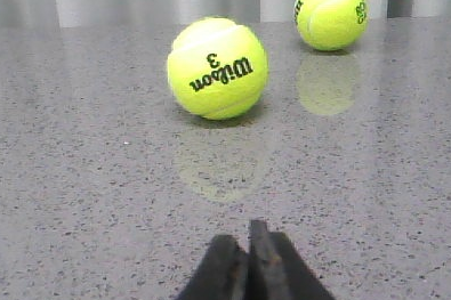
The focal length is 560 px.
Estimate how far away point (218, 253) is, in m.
0.101
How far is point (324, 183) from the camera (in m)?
0.304
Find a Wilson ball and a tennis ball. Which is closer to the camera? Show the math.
Wilson ball: pixel (218, 59), depth ~ 34.7 cm
Tennis ball: pixel (330, 8), depth ~ 47.4 cm
Comparison: 34.7 < 47.4
Closer: Wilson ball
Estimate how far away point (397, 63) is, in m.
0.488
